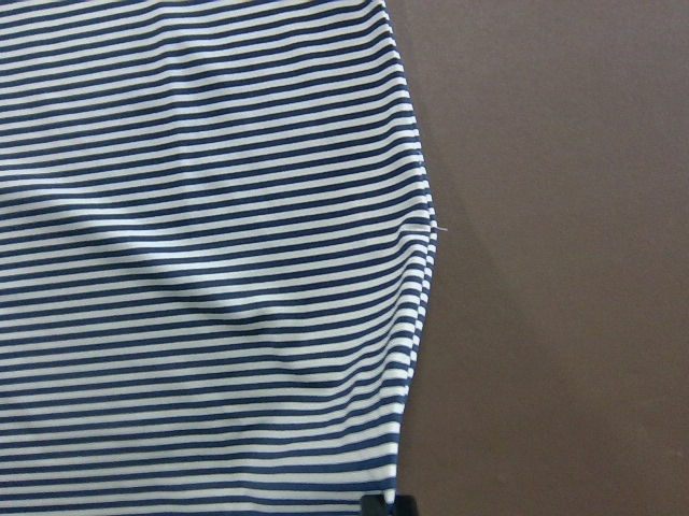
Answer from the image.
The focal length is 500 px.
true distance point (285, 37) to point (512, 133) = 12.0 cm
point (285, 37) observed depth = 24.6 cm
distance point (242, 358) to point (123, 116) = 13.6 cm
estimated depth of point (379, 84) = 23.6 cm
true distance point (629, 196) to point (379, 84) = 12.4 cm
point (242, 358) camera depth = 23.2 cm
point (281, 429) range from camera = 22.2 cm
